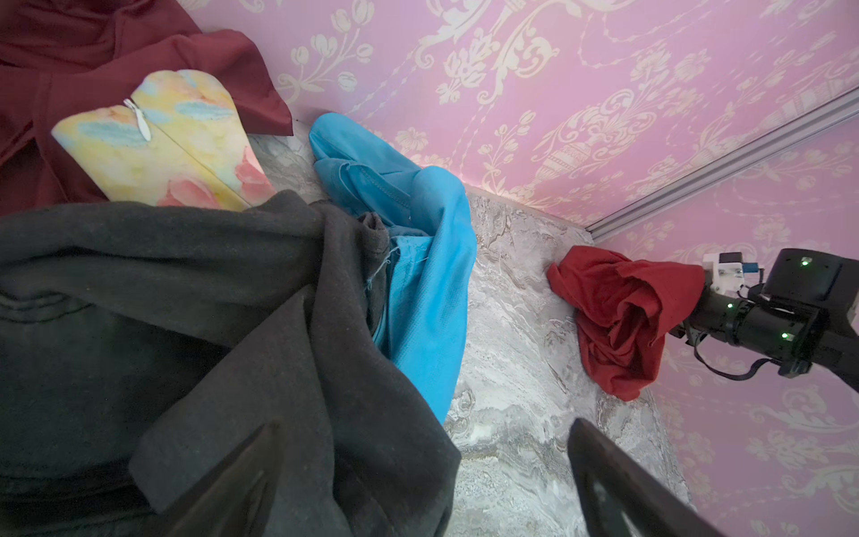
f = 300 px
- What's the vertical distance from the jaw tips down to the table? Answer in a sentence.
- The drop is 20.5 centimeters.
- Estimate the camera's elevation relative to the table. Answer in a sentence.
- It's 29.4 centimeters up.
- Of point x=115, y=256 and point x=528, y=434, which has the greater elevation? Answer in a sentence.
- It's point x=115, y=256.
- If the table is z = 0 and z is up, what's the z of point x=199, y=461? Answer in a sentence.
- Its height is 11.5 centimeters.
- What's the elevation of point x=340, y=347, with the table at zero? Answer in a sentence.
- It's 15.5 centimeters up.
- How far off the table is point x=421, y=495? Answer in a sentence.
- It's 16.3 centimeters up.
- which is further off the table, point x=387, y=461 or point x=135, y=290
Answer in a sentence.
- It's point x=387, y=461.
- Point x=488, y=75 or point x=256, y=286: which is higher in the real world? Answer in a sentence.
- Point x=488, y=75 is higher.
